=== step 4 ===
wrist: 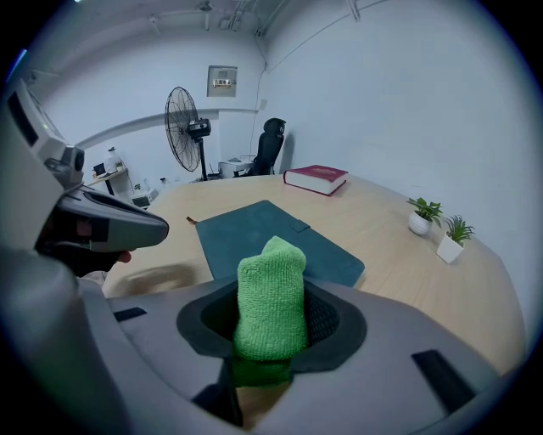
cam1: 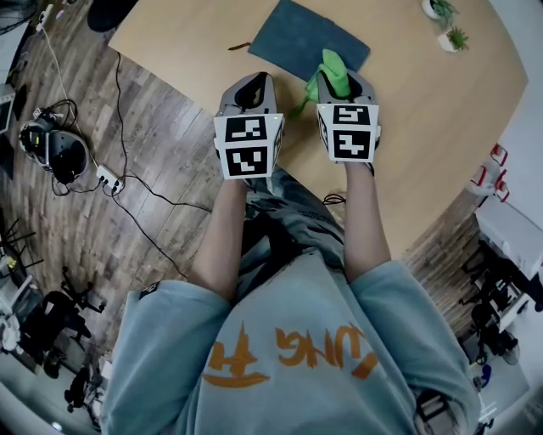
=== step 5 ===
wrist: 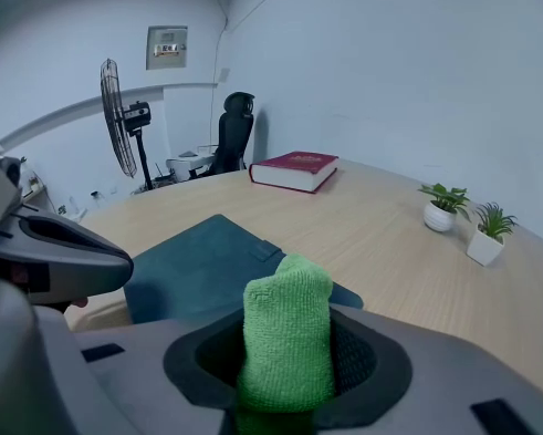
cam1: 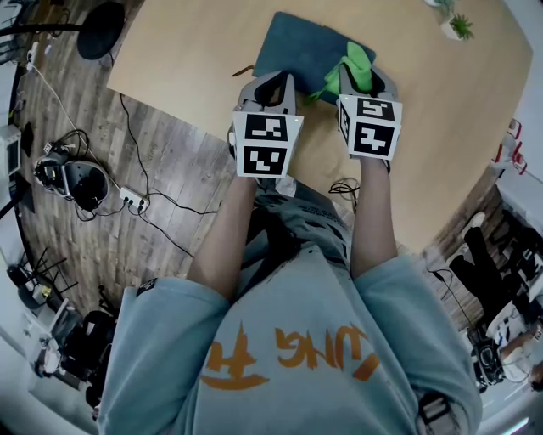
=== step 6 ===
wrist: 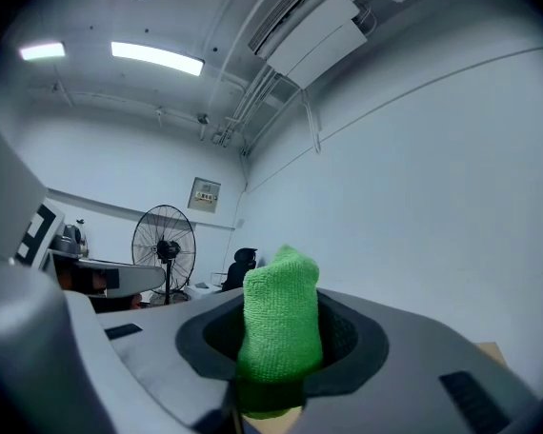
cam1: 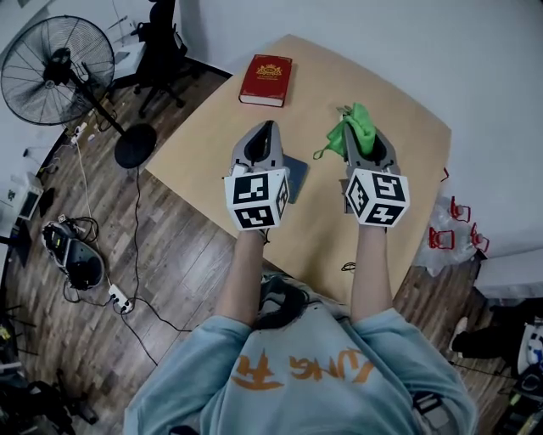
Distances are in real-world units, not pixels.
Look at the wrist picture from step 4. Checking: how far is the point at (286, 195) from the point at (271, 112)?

75.5 in

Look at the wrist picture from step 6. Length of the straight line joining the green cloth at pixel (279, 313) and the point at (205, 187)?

104.4 in

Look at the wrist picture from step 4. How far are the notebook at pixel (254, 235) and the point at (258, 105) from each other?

95.9 in

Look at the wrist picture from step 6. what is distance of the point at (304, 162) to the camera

52.9 in

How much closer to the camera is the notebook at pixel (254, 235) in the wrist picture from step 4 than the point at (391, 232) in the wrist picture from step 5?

1.8 in

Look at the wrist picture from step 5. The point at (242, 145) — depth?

55.9 in

